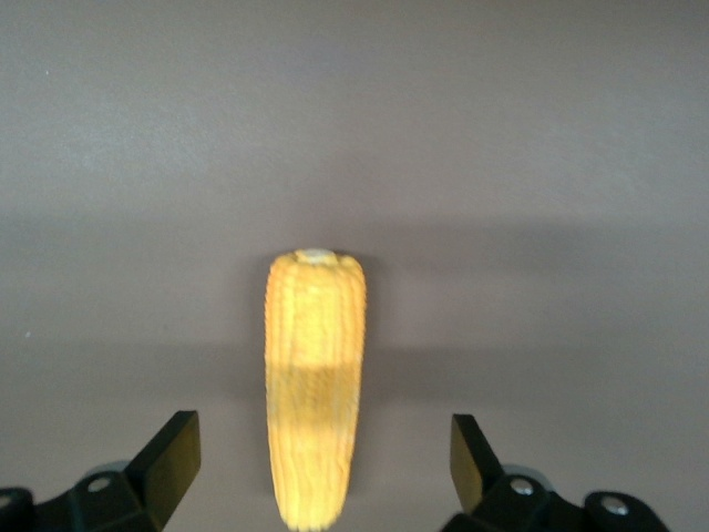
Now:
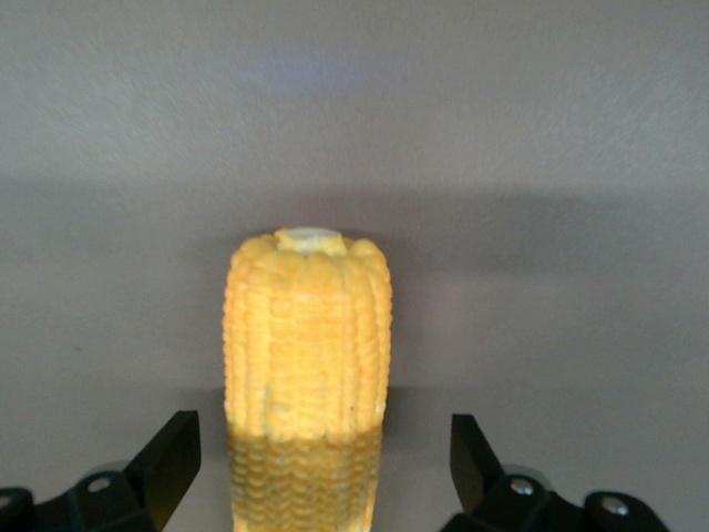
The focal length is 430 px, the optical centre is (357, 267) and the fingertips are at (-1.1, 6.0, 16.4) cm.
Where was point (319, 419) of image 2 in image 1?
[321, 359]
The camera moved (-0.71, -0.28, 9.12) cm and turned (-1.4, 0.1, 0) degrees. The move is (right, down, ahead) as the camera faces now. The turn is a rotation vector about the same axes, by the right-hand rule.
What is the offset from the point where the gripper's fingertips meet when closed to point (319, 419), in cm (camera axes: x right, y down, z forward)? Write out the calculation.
In image 1: (321, 359)
Lens distortion: small
With the camera's turn undone = (321, 359) rotated by (1.4, -0.1, 0) degrees = (320, 348)
Shift in y = 348 - 419 = -71 px
Pixels from centre = 348 - 267 = 81 px
Depth = (focal length * move down - pixels from centre * move ahead) / shift = (430 * (-0.28) - 81 * 9.12) / (-71) = (-120.4 - 738.72) / (-71) = -859.12 / (-71) = 12.1 cm
Right of the camera = (x - centre x) * depth / focal length = (319 - 357) * 12.1 / 430 = -1.1 cm
Down from the camera = (y - centre y) * depth / focal length = (419 - 267) * 12.1 / 430 = 4.3 cm
From the fingertips = (right, down, depth) - fingertips = (-1.1, 4.3, 12.1) - (-1.1, 6.0, 16.4) = (0.0, -1.7, -4.3) cm
Between the fingers? no
